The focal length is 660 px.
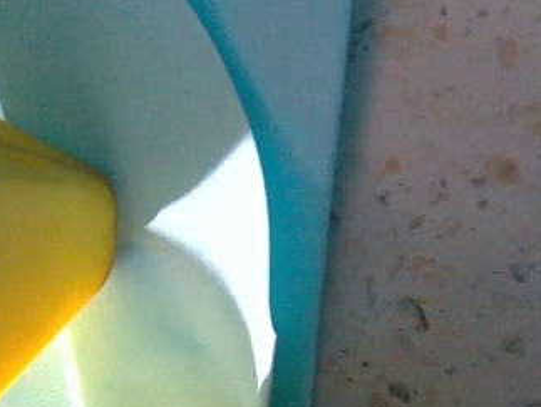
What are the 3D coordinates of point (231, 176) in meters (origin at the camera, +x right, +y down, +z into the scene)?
(-0.005, -0.003, 0.083)

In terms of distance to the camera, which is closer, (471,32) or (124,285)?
(471,32)

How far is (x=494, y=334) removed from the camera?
7.4 cm

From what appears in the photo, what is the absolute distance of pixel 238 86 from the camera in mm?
81

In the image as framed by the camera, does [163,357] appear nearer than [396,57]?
No

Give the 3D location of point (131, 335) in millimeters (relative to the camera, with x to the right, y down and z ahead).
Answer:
(-21, 20, 96)

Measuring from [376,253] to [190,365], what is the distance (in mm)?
32

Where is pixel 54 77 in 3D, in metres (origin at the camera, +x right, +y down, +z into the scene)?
(-0.031, -0.018, 0.093)

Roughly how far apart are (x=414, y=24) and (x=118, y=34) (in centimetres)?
3.9

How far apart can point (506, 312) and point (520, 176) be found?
0.050 feet

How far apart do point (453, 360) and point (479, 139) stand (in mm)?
26

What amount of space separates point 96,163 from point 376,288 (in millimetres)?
42

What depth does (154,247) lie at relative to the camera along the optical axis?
90mm

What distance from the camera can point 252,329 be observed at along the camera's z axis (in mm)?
86

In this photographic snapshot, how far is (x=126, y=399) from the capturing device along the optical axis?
100mm

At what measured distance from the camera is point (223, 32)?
0.266 feet

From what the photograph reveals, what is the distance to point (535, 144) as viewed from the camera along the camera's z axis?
6.9cm

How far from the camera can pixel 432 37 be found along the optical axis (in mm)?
72

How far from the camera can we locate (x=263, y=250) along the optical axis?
83mm

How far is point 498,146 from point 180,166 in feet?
0.129

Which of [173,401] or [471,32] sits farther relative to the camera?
[173,401]
